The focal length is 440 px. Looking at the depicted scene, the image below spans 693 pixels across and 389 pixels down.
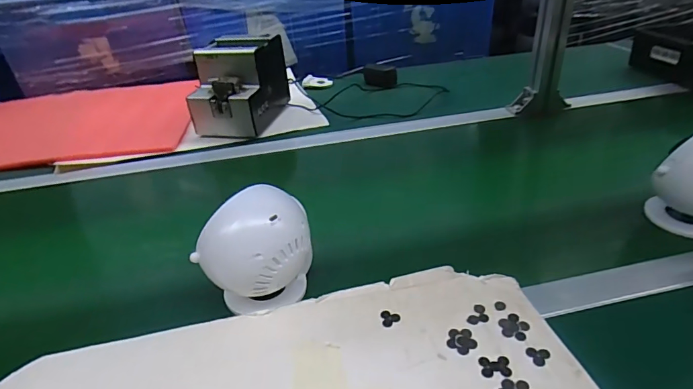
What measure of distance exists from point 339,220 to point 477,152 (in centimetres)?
42.6

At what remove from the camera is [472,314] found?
0.42 m

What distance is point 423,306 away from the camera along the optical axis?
42.9 cm

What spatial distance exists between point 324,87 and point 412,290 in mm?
714

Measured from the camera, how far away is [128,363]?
388 millimetres

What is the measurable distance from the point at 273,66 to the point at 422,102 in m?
0.31

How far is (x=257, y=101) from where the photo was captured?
2.608 feet

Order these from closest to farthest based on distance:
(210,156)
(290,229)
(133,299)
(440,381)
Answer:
(440,381) → (290,229) → (210,156) → (133,299)

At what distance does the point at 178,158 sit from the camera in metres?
0.77

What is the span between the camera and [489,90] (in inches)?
37.06

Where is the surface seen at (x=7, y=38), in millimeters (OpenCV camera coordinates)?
(-759, -349, 980)

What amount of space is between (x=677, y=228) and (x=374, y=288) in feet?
1.22

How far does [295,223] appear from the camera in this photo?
1.354ft

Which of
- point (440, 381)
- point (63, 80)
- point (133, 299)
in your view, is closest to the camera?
point (440, 381)

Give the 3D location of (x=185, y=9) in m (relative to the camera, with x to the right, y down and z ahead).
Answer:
(-0.382, -0.441, 1.040)

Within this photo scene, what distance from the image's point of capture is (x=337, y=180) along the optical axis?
1.27m

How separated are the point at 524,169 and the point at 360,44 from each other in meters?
0.56

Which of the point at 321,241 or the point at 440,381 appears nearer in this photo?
the point at 440,381

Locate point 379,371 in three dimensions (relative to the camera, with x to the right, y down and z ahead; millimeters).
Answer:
(28, 151, 373)

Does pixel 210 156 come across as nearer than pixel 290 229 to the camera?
No

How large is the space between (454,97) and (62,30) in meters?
0.90

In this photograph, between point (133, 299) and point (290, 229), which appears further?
point (133, 299)

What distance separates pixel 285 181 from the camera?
123.6 centimetres
